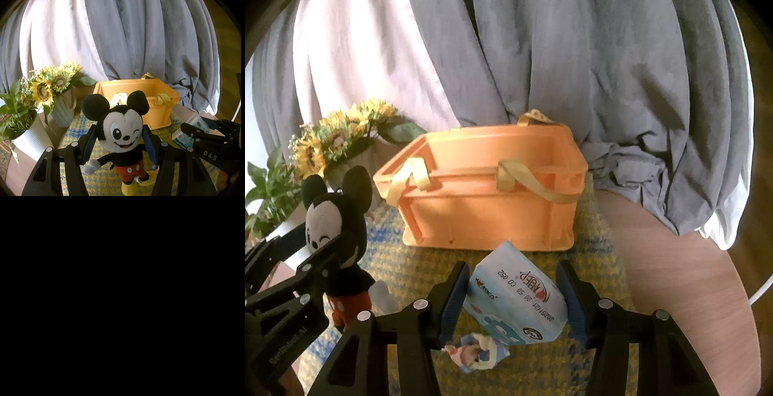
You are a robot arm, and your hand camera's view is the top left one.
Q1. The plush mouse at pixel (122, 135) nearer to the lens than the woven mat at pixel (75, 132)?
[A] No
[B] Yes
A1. B

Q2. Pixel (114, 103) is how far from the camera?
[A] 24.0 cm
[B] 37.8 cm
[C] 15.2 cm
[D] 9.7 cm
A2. A

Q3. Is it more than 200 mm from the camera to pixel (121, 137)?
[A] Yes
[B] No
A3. B

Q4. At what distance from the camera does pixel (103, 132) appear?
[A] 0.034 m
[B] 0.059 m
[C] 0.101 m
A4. C

